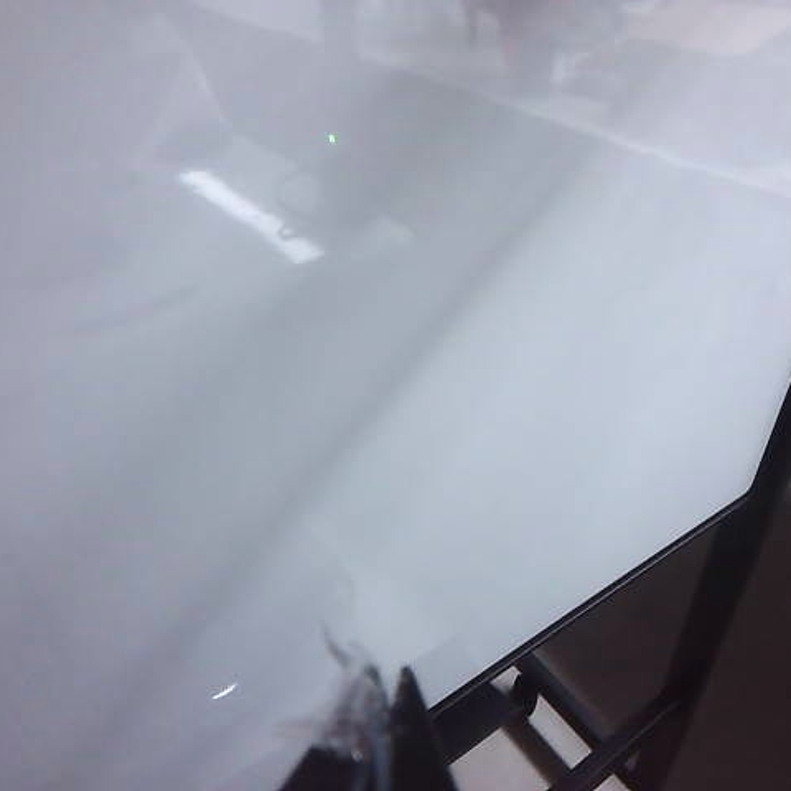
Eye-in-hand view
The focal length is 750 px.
In the gripper's forward direction, the gap from the tips to the whiteboard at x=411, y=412 measures 24.4 centimetres.
